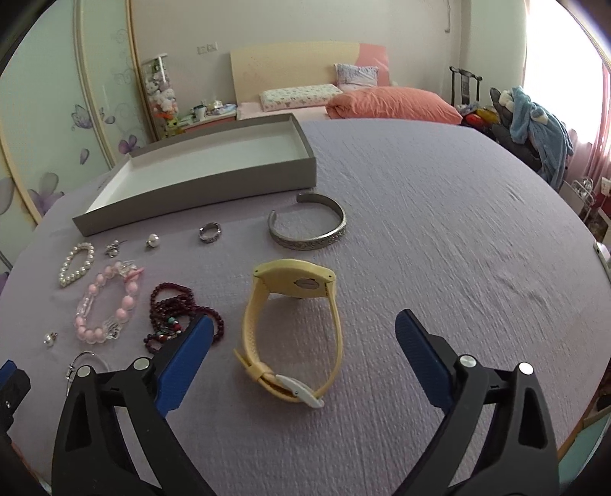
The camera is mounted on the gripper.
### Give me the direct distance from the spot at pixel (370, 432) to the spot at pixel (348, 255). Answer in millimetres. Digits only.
122

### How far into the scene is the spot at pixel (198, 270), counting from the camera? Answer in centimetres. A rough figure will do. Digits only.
17

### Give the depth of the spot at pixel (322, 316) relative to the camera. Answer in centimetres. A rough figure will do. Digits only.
14

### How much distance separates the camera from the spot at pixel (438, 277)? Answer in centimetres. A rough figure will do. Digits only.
15

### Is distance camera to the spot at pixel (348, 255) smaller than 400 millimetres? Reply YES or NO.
YES

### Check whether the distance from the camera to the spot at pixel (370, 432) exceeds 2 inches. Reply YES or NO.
YES

